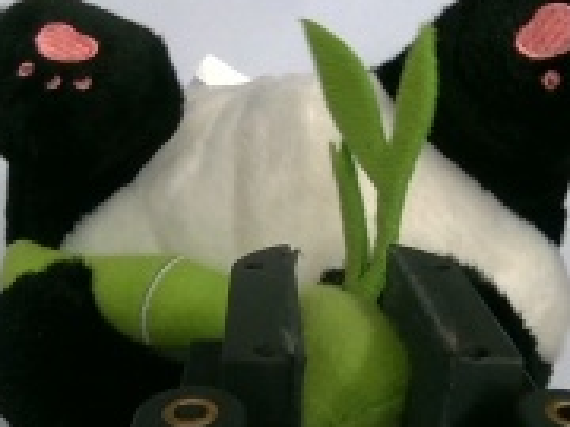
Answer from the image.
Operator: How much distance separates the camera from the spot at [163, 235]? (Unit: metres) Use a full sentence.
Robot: From where the picture was taken, the spot at [163, 235] is about 0.137 m away.
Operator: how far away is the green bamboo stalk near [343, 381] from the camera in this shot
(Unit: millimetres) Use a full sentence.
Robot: The camera sees the green bamboo stalk near [343, 381] at a depth of 91 mm.
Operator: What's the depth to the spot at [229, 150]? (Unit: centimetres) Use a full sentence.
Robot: In camera coordinates, the spot at [229, 150] has a depth of 14.2 cm.
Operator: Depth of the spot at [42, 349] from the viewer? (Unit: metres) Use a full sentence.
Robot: The camera is separated from the spot at [42, 349] by 0.125 m.
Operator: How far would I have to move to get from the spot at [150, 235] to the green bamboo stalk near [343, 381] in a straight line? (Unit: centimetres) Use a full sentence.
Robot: From the spot at [150, 235] to the green bamboo stalk near [343, 381] it is 6.2 cm.
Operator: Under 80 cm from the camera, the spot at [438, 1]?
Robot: yes
